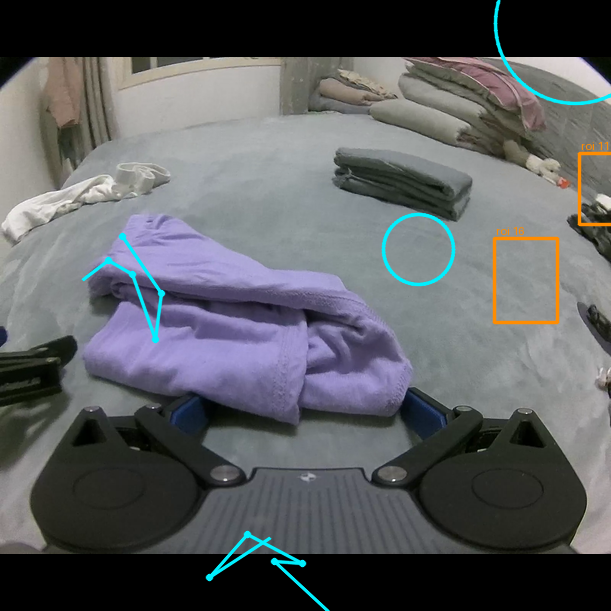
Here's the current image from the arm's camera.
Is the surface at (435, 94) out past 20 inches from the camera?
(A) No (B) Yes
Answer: B
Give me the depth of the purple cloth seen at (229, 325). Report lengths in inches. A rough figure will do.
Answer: 5 inches
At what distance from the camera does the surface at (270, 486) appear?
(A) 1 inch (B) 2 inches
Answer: B
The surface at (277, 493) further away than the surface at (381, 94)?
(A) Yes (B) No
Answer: B
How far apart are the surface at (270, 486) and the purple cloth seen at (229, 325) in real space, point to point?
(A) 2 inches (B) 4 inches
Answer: B
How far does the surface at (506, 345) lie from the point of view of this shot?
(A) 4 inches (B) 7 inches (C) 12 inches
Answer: B
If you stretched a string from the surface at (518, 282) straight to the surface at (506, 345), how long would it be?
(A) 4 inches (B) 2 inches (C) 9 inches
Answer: A
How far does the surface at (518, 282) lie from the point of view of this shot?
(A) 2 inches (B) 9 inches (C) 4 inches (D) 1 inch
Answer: B
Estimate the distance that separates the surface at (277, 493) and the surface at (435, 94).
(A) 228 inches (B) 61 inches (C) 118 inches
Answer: B
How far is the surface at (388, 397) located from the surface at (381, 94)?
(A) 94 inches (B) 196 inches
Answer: A
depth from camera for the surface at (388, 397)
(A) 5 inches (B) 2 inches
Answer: A
